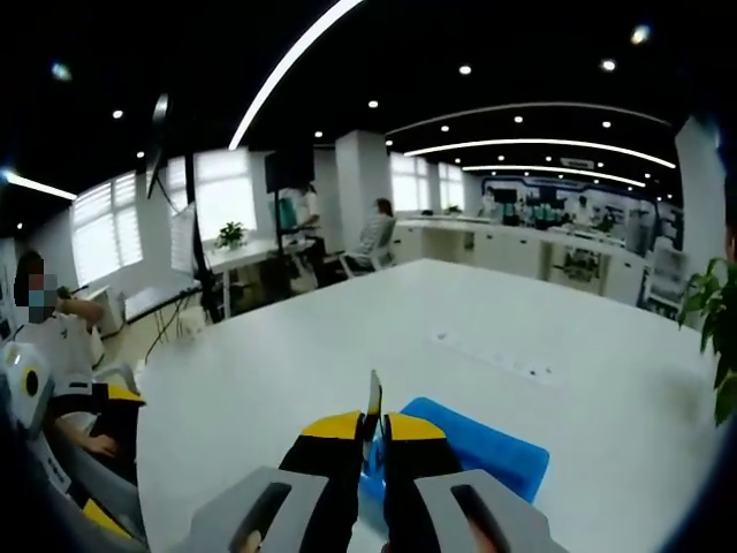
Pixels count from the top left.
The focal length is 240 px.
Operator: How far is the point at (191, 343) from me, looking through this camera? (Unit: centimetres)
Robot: 49 centimetres
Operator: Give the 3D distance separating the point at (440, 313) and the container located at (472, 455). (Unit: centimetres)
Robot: 39 centimetres
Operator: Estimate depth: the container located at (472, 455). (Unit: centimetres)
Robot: 21 centimetres
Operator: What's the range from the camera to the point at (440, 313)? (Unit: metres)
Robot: 0.58 metres
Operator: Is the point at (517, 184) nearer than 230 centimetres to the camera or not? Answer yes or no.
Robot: no
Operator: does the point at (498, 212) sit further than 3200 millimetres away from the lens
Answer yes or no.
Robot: yes
